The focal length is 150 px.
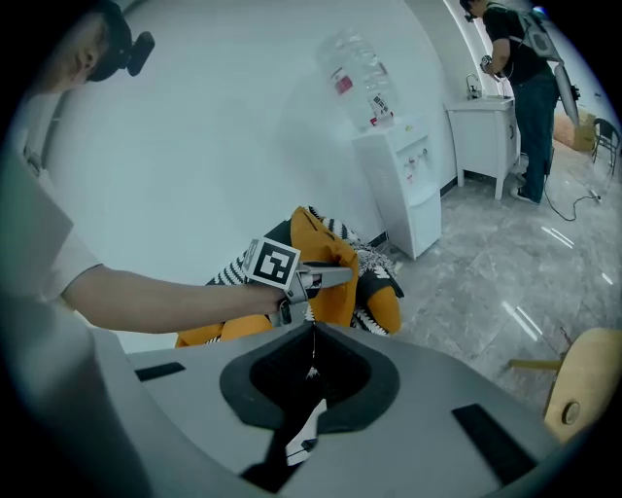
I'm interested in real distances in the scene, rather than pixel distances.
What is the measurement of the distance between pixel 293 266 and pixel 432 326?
0.857 metres

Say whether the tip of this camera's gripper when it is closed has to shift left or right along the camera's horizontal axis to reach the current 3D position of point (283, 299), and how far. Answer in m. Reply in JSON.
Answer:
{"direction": "left", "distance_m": 0.044}

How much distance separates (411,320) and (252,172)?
1200mm

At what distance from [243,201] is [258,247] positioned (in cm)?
70.9

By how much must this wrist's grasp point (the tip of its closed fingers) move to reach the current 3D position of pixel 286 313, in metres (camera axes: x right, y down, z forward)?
(-0.040, 0.060, 0.139)

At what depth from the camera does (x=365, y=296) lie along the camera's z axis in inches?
15.96

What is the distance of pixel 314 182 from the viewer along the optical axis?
0.818m

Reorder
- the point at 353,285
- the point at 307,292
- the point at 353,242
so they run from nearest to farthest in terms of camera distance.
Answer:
the point at 307,292, the point at 353,285, the point at 353,242

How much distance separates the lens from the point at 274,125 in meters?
0.618

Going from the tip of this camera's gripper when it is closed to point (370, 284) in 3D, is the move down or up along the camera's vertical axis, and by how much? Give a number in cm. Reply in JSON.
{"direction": "down", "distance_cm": 4.9}

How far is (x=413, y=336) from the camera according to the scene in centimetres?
62.6

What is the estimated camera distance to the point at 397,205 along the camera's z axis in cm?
74.0

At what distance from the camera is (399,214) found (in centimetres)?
77.3

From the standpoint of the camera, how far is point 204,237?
811mm

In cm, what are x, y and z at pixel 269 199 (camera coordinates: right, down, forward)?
(-24.9, -28.9, 81.0)

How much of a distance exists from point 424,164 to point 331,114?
55.8cm

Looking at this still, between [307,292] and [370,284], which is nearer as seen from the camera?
[307,292]

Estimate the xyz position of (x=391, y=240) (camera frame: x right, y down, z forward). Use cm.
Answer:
(62.8, -7.2, 109.3)

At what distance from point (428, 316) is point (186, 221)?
59.67 inches

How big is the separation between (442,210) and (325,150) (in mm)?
1091

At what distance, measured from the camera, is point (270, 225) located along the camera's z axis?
0.884 meters

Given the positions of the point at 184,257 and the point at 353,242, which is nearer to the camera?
the point at 353,242

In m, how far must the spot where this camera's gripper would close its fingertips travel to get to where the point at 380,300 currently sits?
0.349

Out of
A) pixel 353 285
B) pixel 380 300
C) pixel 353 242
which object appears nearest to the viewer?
pixel 353 285

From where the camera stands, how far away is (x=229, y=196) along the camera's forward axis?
74.4 cm

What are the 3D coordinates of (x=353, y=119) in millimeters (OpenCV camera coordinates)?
(234, -755, 669)

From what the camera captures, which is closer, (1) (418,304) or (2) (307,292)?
(2) (307,292)
